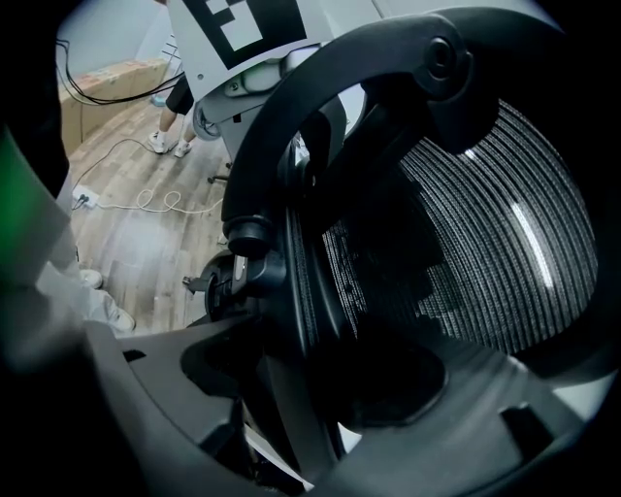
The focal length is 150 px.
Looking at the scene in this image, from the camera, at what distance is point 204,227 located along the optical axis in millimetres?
1007

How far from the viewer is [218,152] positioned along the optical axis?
1.422m

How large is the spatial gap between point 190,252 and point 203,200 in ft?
1.675

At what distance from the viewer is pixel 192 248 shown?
2.878 ft

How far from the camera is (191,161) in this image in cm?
108.9

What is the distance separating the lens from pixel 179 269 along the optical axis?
0.758 m

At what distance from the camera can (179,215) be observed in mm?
867

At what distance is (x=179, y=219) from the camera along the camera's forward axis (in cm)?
86.6

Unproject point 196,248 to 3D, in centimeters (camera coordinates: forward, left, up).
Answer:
(89.8, 82.7, -2.3)

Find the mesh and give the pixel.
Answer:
[485, 242]

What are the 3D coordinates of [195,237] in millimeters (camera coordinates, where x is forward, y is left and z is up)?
(924, 861, 63)

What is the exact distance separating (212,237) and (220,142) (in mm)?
1436

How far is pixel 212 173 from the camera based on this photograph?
1.266 metres
